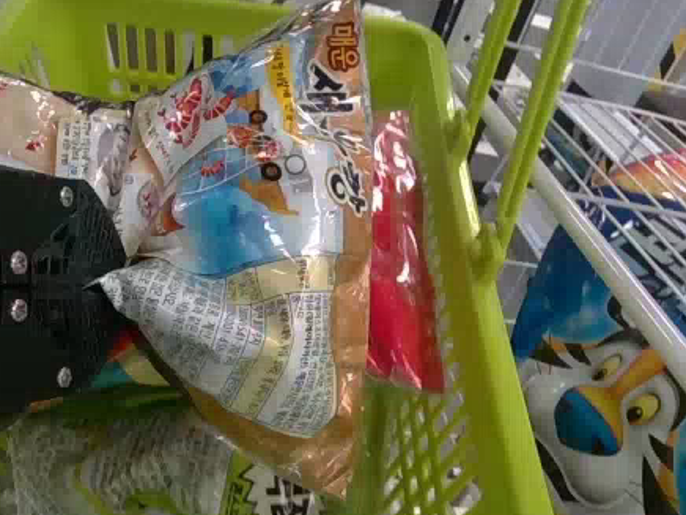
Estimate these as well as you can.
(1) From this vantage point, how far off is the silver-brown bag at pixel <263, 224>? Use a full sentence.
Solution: The camera is separated from the silver-brown bag at pixel <263, 224> by 19.3 centimeters.
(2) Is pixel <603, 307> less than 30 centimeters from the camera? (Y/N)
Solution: N.
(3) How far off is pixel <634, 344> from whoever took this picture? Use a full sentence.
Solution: From where the picture was taken, pixel <634, 344> is about 42.2 centimeters away.
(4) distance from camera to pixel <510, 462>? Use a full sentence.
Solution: Pixel <510, 462> sits 19.9 centimeters from the camera.
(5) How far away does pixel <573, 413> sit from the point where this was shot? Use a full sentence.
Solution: Along the camera's viewing axis, pixel <573, 413> is 43.5 centimeters out.
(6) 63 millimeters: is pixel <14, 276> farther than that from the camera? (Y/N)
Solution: Y.
